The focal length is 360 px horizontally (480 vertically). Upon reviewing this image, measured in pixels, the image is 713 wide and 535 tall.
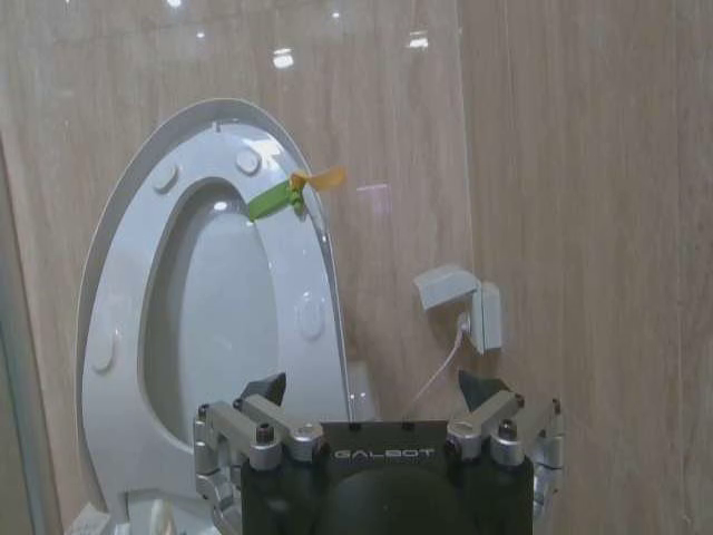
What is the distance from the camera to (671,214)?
0.31 meters

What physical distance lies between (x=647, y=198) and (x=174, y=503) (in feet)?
2.14

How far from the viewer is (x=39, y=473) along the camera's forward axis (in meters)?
0.88

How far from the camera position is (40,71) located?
0.82 metres

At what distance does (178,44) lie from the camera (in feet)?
2.67

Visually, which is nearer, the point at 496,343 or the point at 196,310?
the point at 196,310

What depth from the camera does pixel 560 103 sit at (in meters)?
0.46

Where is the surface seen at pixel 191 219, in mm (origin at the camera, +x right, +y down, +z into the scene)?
(-267, -62, 572)

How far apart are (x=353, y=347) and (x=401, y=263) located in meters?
0.19

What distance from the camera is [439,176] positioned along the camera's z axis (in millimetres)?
851

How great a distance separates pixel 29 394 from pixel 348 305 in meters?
0.79

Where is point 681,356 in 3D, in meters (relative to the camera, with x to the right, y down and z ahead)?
(0.276, 0.055, 0.306)

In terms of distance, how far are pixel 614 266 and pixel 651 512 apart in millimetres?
186

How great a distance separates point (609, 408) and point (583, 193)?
187 mm

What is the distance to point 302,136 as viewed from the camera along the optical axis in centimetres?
84.0

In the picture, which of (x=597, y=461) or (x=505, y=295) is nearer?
(x=597, y=461)

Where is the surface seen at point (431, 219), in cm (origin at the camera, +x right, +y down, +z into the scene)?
(17.2, -9.3, 85.9)

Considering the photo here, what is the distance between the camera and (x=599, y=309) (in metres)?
0.41

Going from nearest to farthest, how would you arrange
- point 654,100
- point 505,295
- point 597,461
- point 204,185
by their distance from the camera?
point 654,100 → point 597,461 → point 204,185 → point 505,295

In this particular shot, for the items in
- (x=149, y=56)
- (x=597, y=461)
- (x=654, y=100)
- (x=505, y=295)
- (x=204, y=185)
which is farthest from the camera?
(x=149, y=56)

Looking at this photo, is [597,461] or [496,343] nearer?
[597,461]

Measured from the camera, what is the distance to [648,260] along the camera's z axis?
1.095ft

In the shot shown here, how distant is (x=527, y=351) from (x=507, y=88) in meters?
0.33
